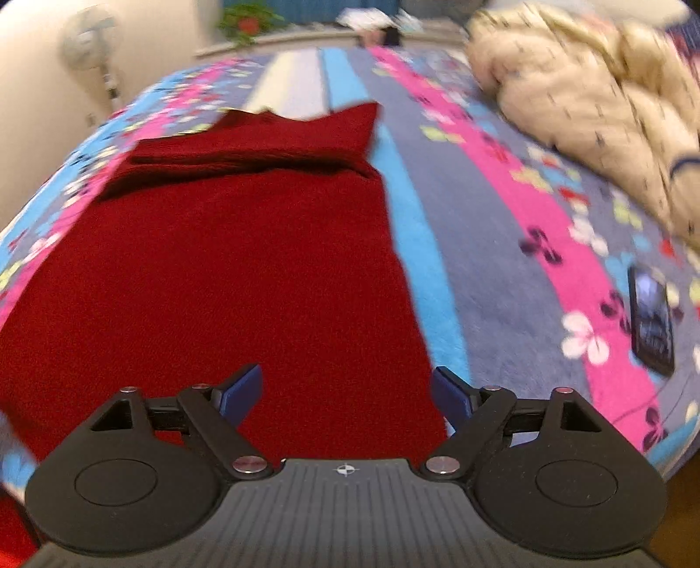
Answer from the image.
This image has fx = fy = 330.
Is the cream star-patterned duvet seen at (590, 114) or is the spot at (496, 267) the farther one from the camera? cream star-patterned duvet seen at (590, 114)
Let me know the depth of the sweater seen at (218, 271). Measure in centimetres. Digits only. 29.9
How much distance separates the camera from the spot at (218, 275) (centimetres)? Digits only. 29.5
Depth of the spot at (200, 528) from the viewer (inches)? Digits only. 1.5
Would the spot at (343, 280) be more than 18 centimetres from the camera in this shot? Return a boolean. True
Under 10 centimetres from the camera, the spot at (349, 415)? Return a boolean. False
